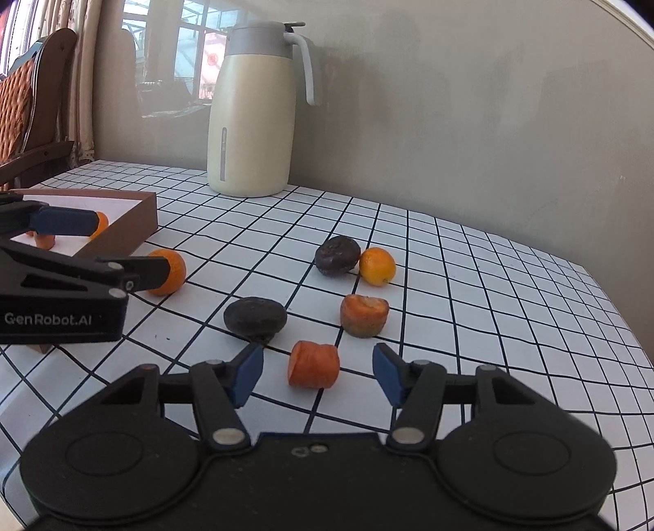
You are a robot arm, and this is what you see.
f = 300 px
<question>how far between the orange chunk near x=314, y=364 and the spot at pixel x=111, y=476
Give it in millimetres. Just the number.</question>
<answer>135</answer>
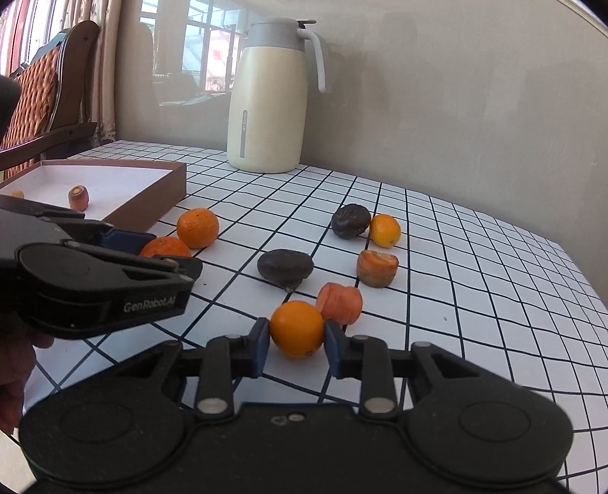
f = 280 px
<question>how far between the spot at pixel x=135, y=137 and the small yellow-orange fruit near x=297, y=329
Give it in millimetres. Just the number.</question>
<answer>817</answer>
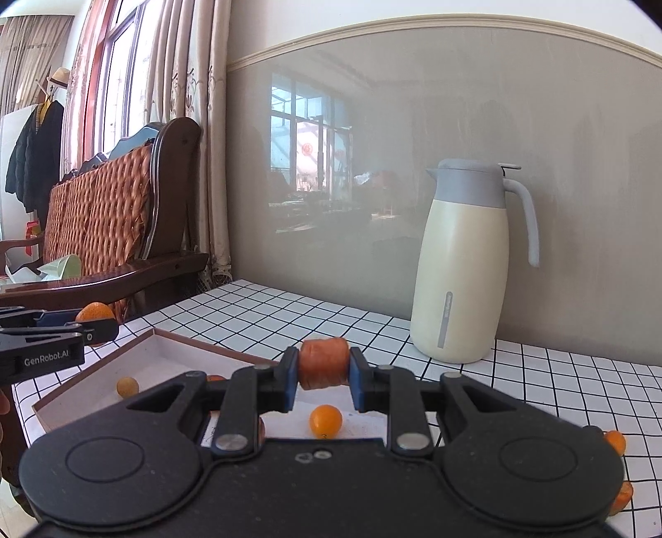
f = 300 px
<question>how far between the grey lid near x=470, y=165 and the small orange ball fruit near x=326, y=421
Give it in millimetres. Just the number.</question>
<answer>333</answer>
